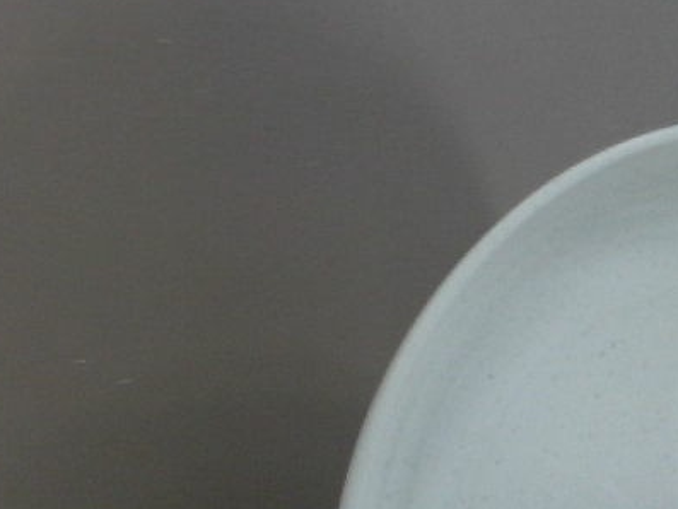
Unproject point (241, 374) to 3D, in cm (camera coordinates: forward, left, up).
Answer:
(26.1, 3.2, -3.9)

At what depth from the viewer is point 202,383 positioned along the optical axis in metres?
0.256

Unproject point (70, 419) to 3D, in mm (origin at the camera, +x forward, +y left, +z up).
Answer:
(240, 82, -50)

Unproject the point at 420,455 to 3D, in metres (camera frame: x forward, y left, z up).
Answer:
(0.177, -0.017, -0.043)

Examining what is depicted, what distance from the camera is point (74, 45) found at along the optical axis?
24.3 centimetres

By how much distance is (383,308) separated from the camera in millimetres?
282

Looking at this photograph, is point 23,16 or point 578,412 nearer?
point 578,412

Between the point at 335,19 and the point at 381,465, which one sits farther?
the point at 335,19

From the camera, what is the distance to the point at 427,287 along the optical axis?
28.9cm

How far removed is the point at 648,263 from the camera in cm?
19.3

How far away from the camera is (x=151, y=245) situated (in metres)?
0.251

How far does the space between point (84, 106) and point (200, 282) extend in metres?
0.067

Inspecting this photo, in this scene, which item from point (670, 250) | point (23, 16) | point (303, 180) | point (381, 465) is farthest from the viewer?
point (303, 180)

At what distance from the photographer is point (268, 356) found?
10.43 inches

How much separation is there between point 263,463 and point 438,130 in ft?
0.433

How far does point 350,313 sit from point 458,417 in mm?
100

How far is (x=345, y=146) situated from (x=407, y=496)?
5.36 inches

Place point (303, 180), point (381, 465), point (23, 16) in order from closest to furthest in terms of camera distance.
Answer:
point (381, 465) → point (23, 16) → point (303, 180)

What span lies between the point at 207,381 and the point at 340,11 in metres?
0.137

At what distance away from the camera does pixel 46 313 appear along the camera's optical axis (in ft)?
0.781

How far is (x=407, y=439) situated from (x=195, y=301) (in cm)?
10.5

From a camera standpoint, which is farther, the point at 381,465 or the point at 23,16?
the point at 23,16

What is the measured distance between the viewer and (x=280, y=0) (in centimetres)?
27.1
